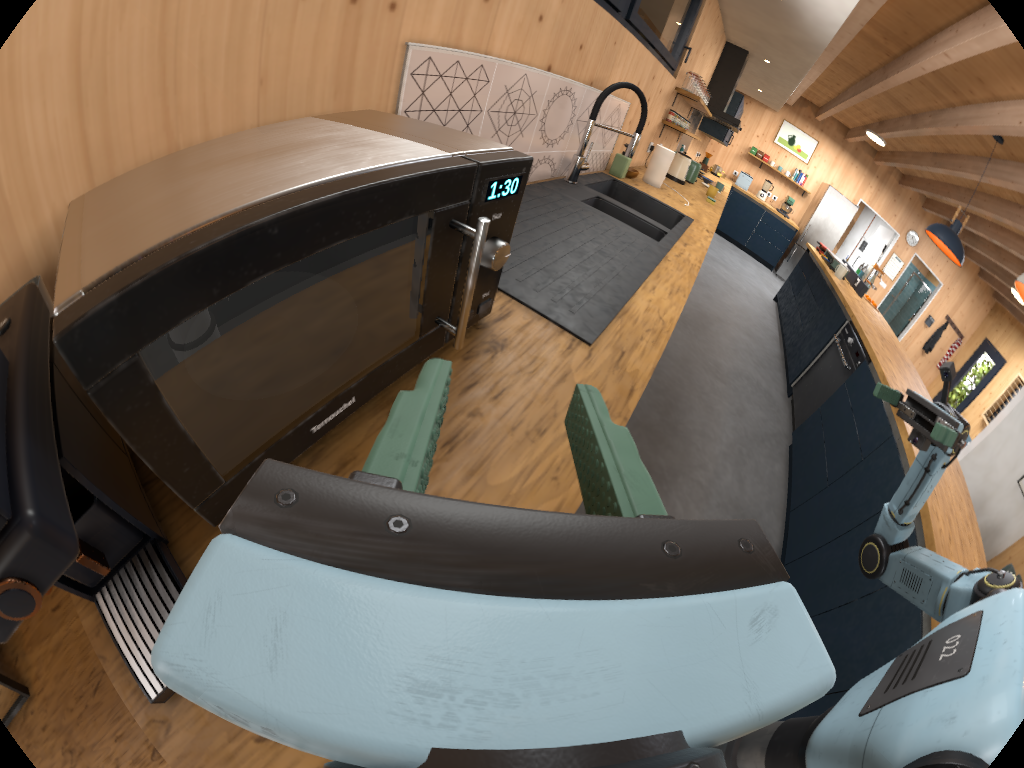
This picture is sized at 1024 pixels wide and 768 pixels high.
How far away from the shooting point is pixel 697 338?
2561mm

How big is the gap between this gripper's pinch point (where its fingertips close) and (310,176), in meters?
0.239

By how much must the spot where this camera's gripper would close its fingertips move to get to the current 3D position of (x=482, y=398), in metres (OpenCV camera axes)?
(-0.038, 0.015, 0.330)

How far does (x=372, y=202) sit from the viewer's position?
0.812 feet

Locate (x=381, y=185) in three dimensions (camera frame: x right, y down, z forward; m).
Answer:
(-0.101, -0.153, 0.244)

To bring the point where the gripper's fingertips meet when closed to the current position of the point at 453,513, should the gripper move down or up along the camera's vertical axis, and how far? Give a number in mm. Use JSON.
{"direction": "down", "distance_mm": 19}

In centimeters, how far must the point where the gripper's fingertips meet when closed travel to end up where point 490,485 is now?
27.5

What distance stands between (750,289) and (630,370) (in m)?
4.373

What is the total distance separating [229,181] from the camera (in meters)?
0.204

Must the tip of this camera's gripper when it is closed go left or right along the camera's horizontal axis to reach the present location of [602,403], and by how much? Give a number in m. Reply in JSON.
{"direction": "right", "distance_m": 0.035}

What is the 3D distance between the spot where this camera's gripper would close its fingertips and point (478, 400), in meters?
0.330

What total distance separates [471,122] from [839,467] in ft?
6.919

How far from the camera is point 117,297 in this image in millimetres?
111

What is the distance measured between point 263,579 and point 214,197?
286mm

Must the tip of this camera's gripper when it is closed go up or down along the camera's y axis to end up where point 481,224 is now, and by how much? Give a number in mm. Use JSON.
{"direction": "up", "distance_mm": 155}

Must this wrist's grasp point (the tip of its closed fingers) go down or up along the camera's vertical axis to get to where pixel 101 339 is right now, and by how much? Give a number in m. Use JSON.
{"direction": "up", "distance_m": 0.028}

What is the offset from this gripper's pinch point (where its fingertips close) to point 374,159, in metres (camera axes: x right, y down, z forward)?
(-0.123, -0.205, 0.120)

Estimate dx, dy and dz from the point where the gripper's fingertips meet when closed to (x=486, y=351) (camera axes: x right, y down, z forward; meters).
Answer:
(-0.037, -0.052, 0.391)

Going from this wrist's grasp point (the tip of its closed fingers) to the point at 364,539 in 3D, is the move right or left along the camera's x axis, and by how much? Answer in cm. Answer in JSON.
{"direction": "left", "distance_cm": 2.3}

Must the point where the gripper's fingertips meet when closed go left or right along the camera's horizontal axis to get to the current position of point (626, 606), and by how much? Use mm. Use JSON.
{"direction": "right", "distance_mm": 18}
